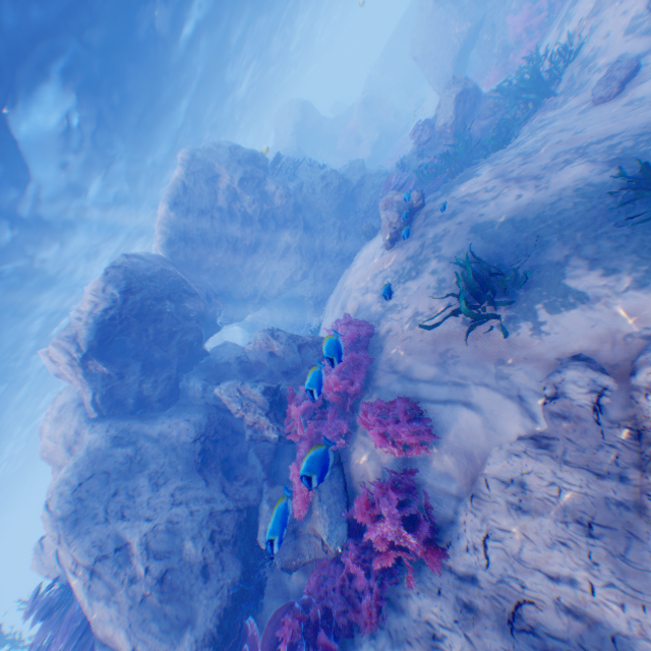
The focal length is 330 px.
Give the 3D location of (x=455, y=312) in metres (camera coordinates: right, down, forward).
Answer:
(2.41, -0.24, 6.05)

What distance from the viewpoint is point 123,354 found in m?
9.80

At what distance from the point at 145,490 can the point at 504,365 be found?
803cm

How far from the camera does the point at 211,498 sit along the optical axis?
291 inches

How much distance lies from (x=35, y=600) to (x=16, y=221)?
1182 centimetres

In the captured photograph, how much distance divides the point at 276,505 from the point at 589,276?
602 cm

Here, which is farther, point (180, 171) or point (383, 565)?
point (180, 171)

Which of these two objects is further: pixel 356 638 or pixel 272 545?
pixel 356 638

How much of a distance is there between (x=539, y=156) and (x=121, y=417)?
13.0 m

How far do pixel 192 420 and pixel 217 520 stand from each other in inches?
107

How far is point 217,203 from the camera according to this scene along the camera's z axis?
14031 millimetres

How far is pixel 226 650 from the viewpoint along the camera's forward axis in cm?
593

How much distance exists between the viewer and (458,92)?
495 inches

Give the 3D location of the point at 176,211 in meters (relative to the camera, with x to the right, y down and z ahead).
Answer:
(-6.18, -4.74, 13.49)

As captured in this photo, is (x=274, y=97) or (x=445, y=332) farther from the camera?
(x=274, y=97)

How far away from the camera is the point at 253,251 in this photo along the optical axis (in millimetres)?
15164

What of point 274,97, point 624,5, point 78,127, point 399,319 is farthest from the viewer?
point 274,97

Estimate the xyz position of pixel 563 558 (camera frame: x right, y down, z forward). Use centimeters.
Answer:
(296, 291, 405)

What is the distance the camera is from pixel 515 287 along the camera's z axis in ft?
19.7

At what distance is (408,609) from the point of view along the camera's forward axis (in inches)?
176

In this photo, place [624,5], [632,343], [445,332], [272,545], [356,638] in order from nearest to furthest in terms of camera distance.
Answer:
1. [272,545]
2. [632,343]
3. [356,638]
4. [445,332]
5. [624,5]

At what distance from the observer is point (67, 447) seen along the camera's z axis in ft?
30.2

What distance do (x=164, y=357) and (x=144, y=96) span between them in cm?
1197
